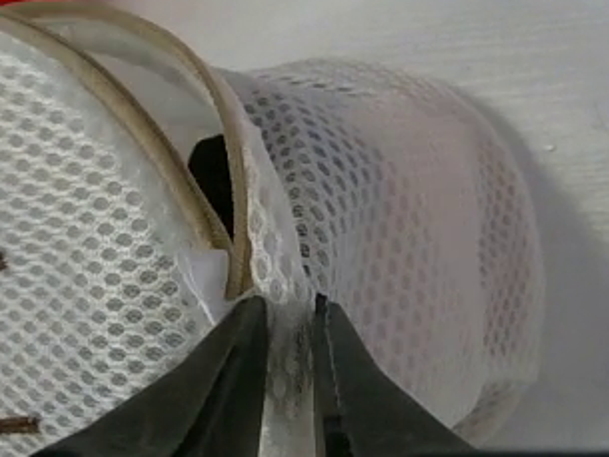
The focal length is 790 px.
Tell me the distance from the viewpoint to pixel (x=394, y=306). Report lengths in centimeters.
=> 18.8 cm
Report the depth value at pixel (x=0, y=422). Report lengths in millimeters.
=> 184 mm
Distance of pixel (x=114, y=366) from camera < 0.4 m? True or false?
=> true
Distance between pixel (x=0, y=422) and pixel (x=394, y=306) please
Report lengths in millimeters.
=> 96 mm
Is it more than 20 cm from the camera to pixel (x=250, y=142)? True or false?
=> false
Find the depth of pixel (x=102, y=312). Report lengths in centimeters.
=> 16.9 cm
